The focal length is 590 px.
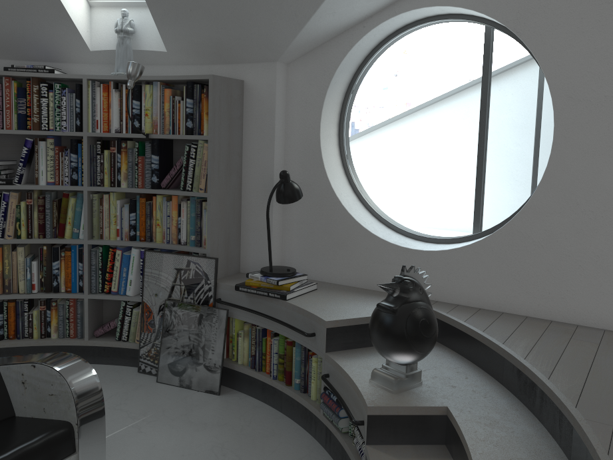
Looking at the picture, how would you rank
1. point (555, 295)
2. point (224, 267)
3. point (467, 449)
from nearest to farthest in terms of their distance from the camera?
1. point (467, 449)
2. point (555, 295)
3. point (224, 267)

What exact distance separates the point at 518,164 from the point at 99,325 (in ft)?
123

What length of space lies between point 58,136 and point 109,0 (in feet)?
3.41

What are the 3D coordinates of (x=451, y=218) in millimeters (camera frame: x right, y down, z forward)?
(5751, -481, 23425)

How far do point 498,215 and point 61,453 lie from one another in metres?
39.1

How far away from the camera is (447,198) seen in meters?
23.4

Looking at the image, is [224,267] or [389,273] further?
[224,267]

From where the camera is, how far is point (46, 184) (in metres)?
4.16

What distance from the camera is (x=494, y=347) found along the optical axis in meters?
2.90

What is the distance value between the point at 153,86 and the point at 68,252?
4.37 feet

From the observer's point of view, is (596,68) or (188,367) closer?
(596,68)

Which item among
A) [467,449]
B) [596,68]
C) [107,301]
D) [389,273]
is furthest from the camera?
[107,301]

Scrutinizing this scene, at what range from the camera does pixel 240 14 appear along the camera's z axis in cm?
357

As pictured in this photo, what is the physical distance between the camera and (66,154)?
4115 millimetres

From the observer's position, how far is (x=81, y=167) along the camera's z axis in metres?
4.17

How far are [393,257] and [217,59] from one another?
6.03 feet

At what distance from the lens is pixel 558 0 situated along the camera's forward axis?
3.10m

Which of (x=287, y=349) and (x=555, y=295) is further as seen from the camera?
(x=287, y=349)

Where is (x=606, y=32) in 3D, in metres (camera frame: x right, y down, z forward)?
(1.54, -1.01, 3.00)

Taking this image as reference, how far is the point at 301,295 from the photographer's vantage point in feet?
12.0

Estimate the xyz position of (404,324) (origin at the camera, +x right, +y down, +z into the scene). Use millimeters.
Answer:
(432, 417, 2631)

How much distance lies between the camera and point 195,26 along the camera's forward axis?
150 inches

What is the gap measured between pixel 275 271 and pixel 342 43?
153 centimetres
